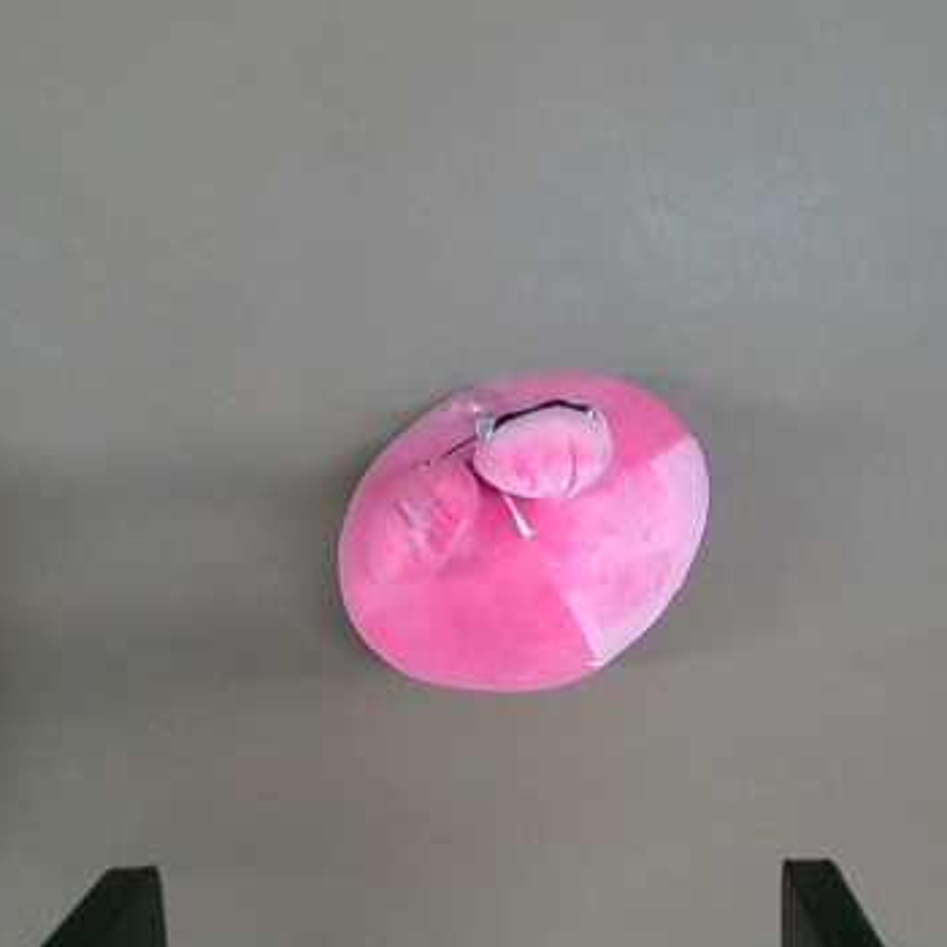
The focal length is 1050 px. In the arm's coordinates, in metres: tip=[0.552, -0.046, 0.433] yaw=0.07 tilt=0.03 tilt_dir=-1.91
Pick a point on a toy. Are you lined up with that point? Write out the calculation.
Toy: at (523, 531)
Where the gripper would land: (522, 545)
Error right in the picture ≈ 0.001 m
Error up in the picture ≈ 0.006 m
Picture right, in the arm's axes = (cos(yaw), sin(yaw)) = (cos(0.07), sin(0.07)) = (0.998, 0.070)
Picture up, in the arm's axes = (-sin(yaw), cos(yaw)) = (-0.070, 0.998)
Move = error right * picture right + error up * picture up = 0.001 * (0.998, 0.070) + 0.006 * (-0.070, 0.998) = (0.001, 0.006) m
Target = tip + move = (0.552, -0.046) + (0.001, 0.006) = (0.553, -0.040) m
Distance to move = sqrt(0.001^2 + 0.006^2) = 0.006 m
Lined up (within 0.02 m)? 0.006 < 0.02, so yes
